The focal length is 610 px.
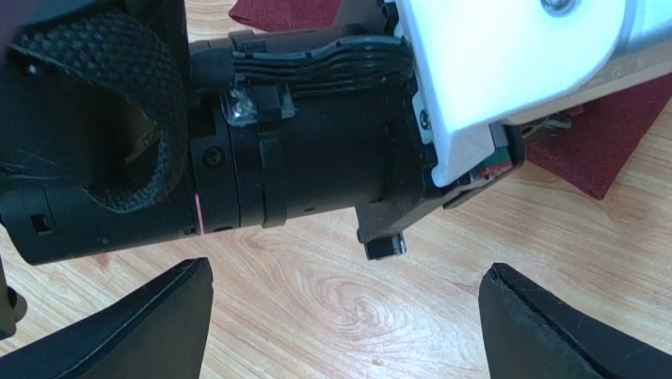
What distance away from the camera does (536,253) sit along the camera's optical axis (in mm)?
286

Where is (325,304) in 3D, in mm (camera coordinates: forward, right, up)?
(334, -6, -64)

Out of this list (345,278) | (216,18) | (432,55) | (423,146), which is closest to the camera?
(432,55)

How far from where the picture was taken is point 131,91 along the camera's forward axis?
0.106 m

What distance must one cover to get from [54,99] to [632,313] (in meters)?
0.250

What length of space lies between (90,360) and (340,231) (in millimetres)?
251

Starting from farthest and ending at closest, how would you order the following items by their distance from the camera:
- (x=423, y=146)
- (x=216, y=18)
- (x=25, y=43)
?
(x=216, y=18) → (x=423, y=146) → (x=25, y=43)

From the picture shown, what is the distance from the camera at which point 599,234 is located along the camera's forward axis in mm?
274

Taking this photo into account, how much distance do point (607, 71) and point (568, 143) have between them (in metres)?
0.192

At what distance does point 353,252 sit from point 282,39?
0.595 feet

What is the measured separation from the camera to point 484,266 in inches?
11.68

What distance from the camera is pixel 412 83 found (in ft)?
0.518

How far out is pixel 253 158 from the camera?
16.1 centimetres

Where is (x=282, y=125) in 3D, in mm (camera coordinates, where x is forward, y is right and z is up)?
(162, -14, 17)

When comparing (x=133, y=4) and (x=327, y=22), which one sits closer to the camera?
(x=133, y=4)

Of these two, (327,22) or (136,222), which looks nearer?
(136,222)

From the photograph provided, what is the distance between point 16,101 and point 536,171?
0.792ft

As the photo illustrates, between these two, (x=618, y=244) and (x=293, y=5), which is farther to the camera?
(x=293, y=5)

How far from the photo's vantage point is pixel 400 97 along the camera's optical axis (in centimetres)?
16.4

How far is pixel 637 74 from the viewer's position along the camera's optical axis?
0.346ft

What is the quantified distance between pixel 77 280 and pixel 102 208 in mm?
303

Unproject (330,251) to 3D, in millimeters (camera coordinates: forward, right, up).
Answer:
(337, -3, -34)

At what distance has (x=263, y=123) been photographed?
0.159 metres
